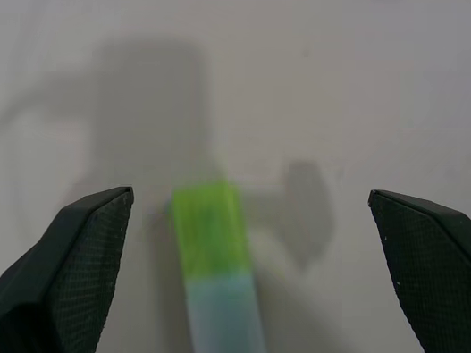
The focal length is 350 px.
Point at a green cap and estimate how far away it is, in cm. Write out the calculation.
Location: (206, 210)
Endpoints: (202, 185), (218, 273)
Span in the image = sqrt((218 - 202)^2 + (273 - 185)^2) = 89 px
Physical span: about 3.1 cm
Depth = focal length * physical span / span in the image = 350 * 3.1 / 89 = 12.2 cm
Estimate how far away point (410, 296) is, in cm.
8.2
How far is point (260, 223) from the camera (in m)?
0.136
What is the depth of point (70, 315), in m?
0.064
